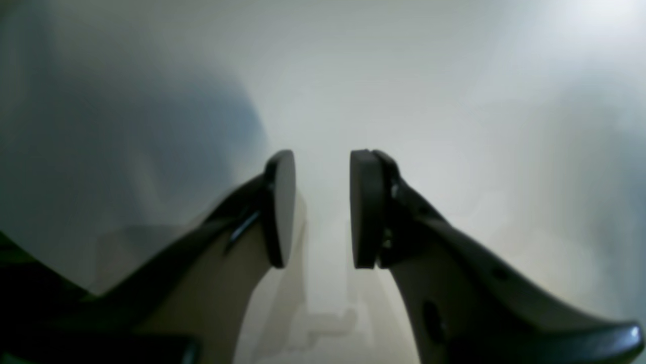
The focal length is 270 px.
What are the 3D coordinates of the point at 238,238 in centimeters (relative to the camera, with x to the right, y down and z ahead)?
(-2.5, 1.5, 7.6)

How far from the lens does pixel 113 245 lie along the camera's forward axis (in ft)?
0.567

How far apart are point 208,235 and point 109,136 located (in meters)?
0.165

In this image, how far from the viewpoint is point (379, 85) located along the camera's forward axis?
193 mm

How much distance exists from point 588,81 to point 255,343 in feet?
0.995

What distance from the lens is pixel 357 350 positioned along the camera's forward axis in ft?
0.563

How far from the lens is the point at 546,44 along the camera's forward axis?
0.207 meters

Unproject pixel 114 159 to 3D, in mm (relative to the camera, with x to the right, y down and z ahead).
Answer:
(-140, -17, 178)

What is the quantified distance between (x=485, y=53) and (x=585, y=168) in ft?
0.365

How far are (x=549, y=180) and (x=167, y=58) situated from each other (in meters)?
0.282

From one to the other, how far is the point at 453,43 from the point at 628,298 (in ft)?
0.722

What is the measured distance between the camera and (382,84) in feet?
0.633

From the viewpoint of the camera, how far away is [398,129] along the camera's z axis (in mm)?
191

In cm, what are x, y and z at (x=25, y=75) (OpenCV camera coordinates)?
(-20.5, -7.4, 18.0)

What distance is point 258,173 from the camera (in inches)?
7.13

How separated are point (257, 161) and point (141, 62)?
10.5 cm

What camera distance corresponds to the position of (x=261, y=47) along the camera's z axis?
190 millimetres

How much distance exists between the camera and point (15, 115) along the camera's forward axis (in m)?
0.178
